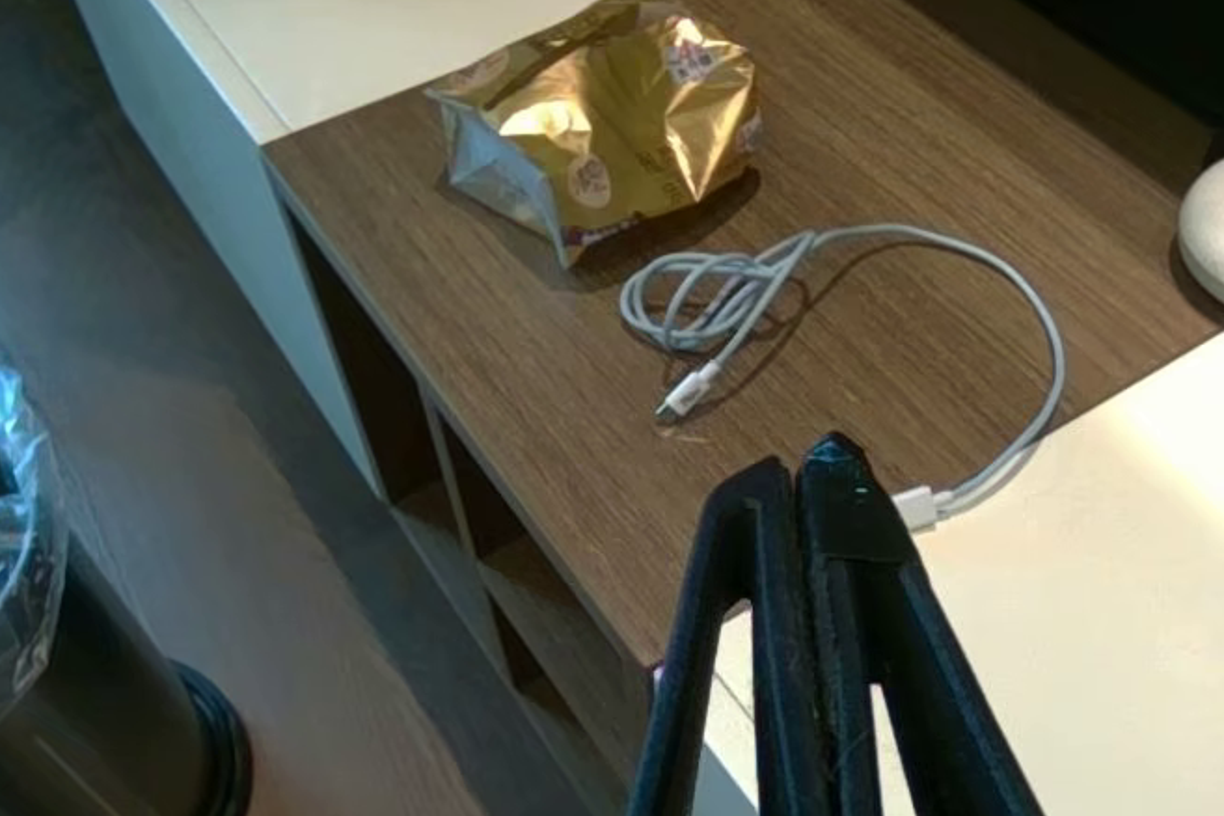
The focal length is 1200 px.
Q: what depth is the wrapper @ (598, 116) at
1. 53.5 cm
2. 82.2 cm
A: 1. 53.5 cm
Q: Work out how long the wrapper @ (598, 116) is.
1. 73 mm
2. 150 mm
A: 2. 150 mm
